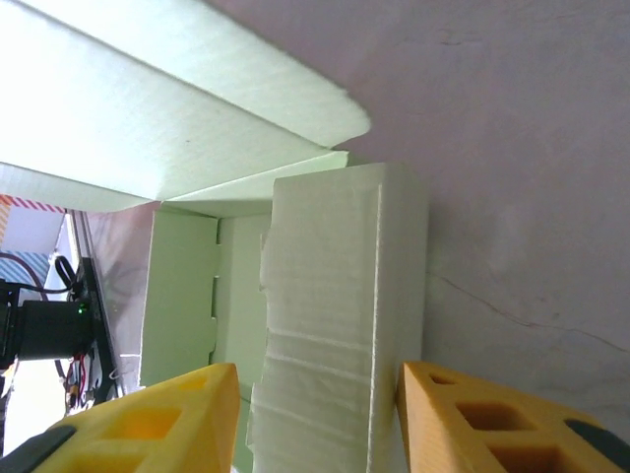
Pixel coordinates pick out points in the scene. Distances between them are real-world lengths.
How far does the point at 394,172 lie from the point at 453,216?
0.156 ft

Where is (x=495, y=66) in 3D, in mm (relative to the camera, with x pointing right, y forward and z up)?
(62, 129, 57)

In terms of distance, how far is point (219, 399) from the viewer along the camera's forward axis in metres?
0.074

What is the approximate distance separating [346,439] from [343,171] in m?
0.067

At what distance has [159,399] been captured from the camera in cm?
7.3

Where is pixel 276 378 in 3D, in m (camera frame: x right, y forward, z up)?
(-0.010, 0.109, -0.040)

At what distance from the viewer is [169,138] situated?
11.5cm

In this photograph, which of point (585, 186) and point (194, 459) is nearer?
point (194, 459)

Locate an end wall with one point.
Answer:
(335, 326)

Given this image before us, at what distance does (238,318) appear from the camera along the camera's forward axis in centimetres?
21.9

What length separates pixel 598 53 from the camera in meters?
0.107

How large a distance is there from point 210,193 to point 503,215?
12.3 cm

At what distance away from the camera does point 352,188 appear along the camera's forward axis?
0.099m

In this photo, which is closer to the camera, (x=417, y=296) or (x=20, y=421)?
(x=417, y=296)

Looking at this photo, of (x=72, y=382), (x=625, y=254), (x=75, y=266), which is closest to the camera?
(x=625, y=254)

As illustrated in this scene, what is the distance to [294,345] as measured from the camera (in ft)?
0.349

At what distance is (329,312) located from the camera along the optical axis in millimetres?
100

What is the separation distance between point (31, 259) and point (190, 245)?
610 millimetres
